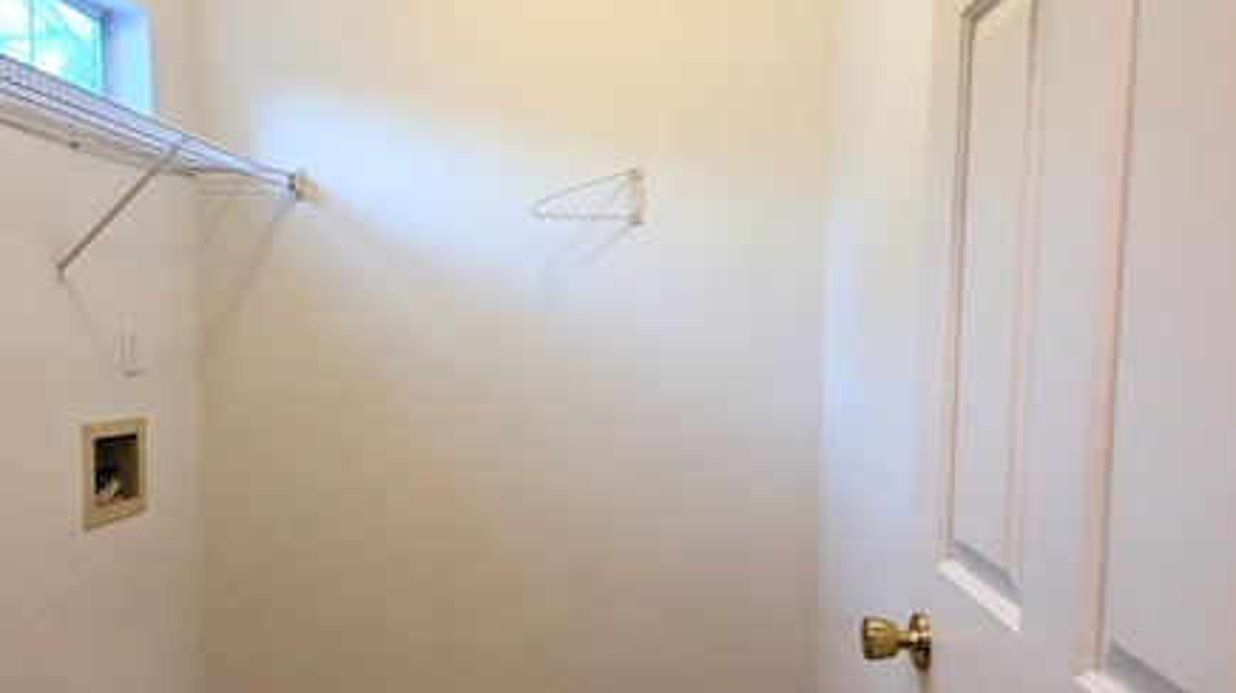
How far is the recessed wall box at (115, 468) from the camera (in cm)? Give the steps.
Opposite edges: (113, 422), (115, 523)
Actual size ≈ 25.0 cm
Apparent size = √((115 - 113)² + (523 - 422)²) = 101 px
Focal length ≈ 900 px
Distance = focal length × actual size / apparent size = 900 × 25.0 / 101 = 222.8 cm
